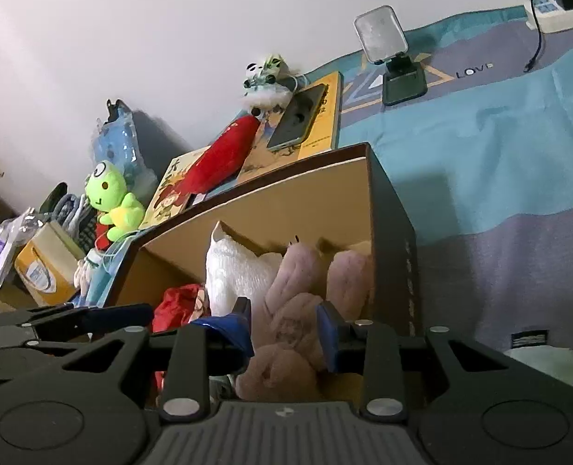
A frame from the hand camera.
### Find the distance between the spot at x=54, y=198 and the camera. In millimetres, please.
849 millimetres

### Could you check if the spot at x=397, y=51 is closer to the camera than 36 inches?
Yes

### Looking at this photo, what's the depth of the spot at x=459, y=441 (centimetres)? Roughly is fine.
5 centimetres

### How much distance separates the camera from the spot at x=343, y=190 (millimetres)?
297 millimetres

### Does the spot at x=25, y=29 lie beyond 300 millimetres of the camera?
Yes

